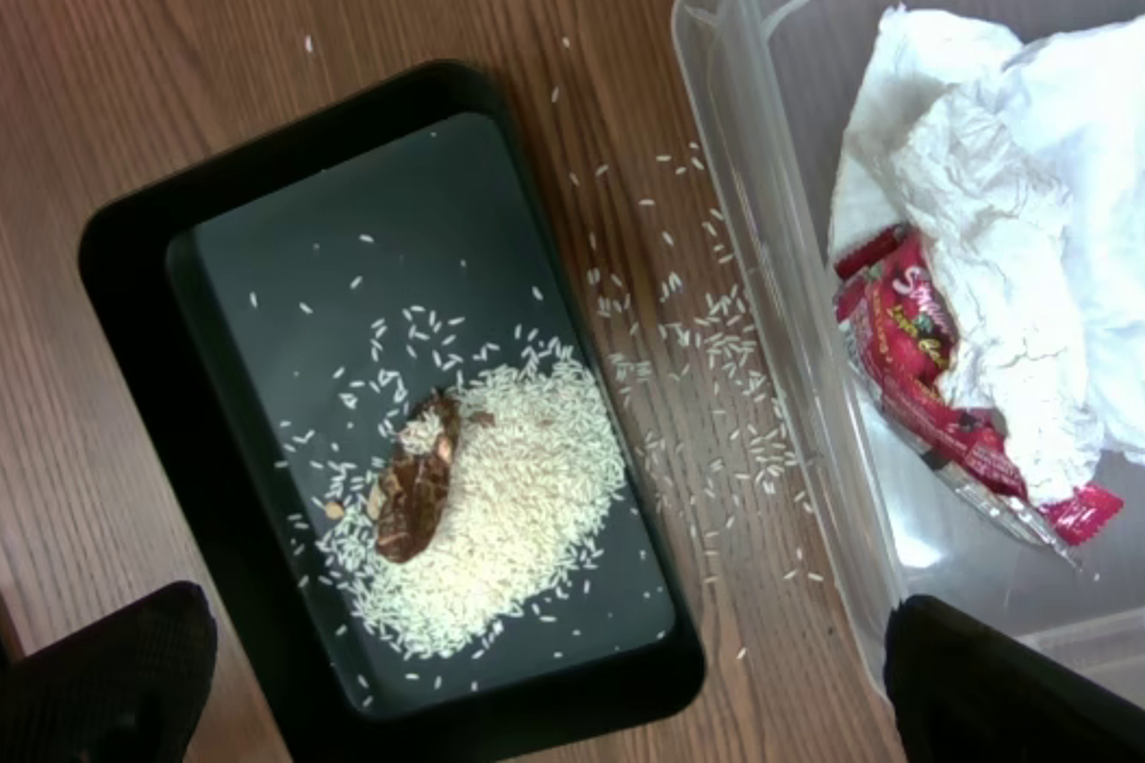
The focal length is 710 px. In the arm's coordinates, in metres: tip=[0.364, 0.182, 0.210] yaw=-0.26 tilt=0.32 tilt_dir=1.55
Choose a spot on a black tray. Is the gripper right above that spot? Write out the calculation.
Black tray: at (244, 229)
Going straight down, the gripper lands at: (591, 384)
Error right in the image ≈ -0.154 m
Error up in the image ≈ 0.064 m
Image right, in the arm's axes = (cos(yaw), sin(yaw)) = (cos(-0.26), sin(-0.26)) = (0.966, -0.257)
Image up, in the arm's axes = (-sin(yaw), cos(yaw)) = (0.257, 0.966)
Move = error right × image right + error up × image up = -0.154 × (0.966, -0.257) + 0.064 × (0.257, 0.966) = (-0.132, 0.101) m
Target = tip + move = (0.364, 0.182) + (-0.132, 0.101) = (0.232, 0.283) m
Distance to move = √((-0.132)² + 0.101²) = 0.166 m
Lined up (within 0.02 m)? 0.166 ≥ 0.02, so no
